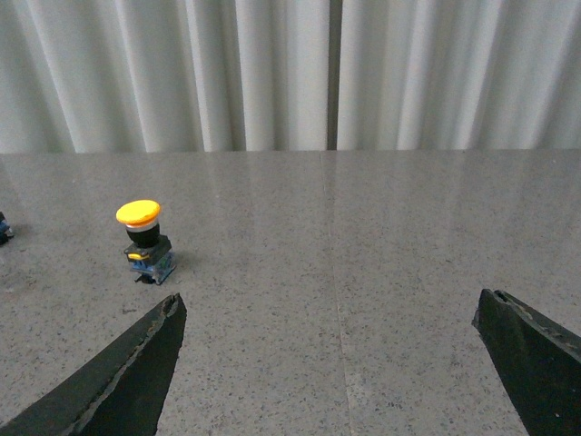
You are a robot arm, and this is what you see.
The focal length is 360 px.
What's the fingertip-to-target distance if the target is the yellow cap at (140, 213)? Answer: It measures 270 millimetres.
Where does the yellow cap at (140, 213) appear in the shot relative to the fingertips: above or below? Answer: The yellow cap at (140, 213) appears above the fingertips in the shot.
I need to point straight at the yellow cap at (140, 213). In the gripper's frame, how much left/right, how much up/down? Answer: Go 145 millimetres to the left and 87 millimetres down.
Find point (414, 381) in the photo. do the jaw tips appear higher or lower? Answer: The jaw tips are higher in the photo.
